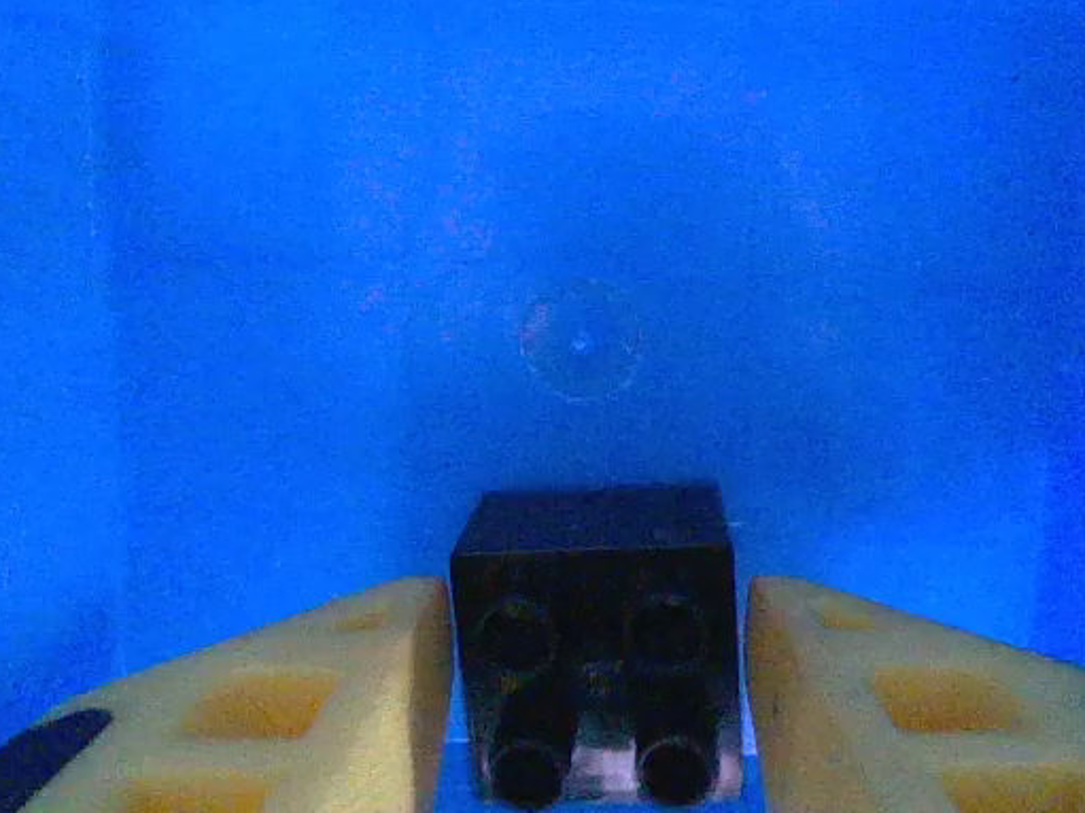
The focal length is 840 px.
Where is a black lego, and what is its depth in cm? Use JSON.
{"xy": [595, 633], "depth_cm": 9.1}
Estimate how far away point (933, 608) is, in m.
0.112
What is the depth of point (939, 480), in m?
0.110
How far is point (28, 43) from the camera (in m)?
0.095
